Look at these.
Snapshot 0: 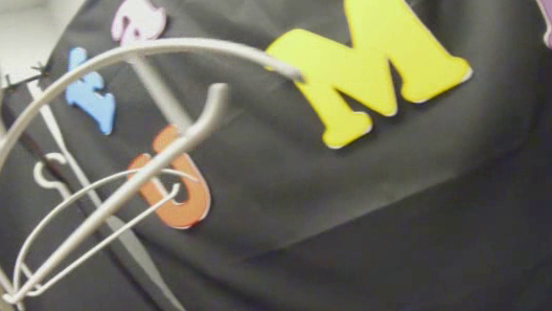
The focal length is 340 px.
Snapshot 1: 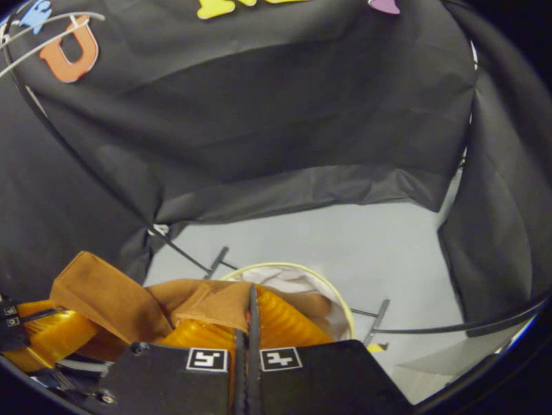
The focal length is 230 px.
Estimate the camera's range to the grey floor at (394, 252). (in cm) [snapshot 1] 99.8
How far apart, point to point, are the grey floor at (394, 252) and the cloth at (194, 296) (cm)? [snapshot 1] 109.8
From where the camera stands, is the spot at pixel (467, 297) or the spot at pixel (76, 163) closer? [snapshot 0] spot at pixel (467, 297)
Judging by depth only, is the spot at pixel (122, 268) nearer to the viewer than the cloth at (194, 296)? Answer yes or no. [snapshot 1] no
